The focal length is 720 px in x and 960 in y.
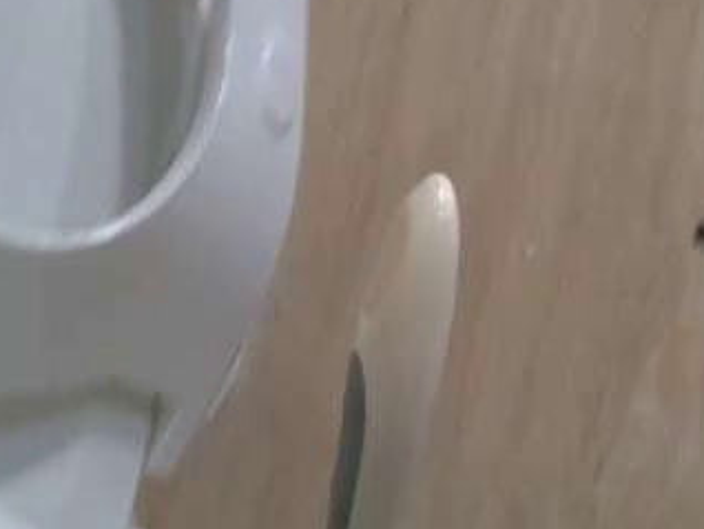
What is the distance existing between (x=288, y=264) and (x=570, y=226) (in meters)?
0.314

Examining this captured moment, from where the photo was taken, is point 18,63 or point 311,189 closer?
point 18,63

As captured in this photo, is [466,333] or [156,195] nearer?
[156,195]

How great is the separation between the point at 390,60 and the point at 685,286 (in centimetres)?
36.9

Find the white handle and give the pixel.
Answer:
[401,359]

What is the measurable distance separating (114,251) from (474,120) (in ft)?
1.630

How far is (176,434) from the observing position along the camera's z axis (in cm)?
46.6

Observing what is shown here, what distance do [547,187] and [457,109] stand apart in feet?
0.404

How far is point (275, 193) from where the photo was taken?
18.03 inches

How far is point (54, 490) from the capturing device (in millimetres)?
411

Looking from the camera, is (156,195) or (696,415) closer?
(156,195)

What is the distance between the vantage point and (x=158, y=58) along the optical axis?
50.7 cm

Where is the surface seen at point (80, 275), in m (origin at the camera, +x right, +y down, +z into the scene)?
(-0.139, 0.004, 0.363)

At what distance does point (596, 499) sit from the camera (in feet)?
2.104

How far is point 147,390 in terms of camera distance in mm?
446

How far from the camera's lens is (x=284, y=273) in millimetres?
841

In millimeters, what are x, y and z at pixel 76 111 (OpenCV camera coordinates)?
(-174, -72, 455)

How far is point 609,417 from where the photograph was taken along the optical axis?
0.654 meters
